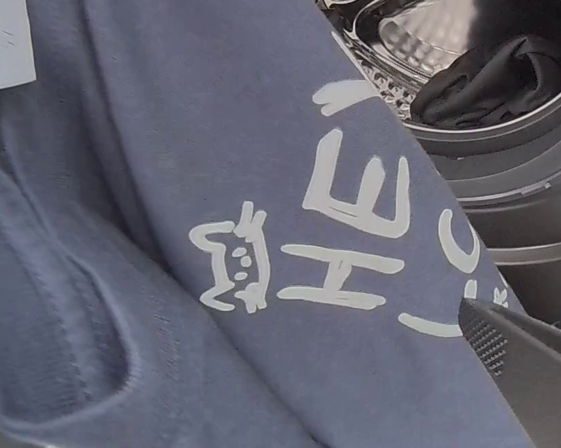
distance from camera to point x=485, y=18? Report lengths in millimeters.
That's 377 mm.

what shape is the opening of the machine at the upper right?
It's round, though only part of the curve is in view.

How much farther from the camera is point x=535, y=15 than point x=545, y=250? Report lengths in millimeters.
My estimate is 85 mm.

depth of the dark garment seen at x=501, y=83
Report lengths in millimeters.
The camera is 253 mm from the dark garment seen at x=501, y=83.

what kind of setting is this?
Laundry area, by a front-loading machine.

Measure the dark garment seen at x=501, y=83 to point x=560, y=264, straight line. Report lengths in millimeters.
About 156 mm apart.

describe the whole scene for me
A blue garment with white hand-drawn-style lettering and a small animal face fills most of the view. Behind it at the upper right is an open metal drum with dark fabric in it. A dark gripper finger with a textured pad comes in at the lower right.

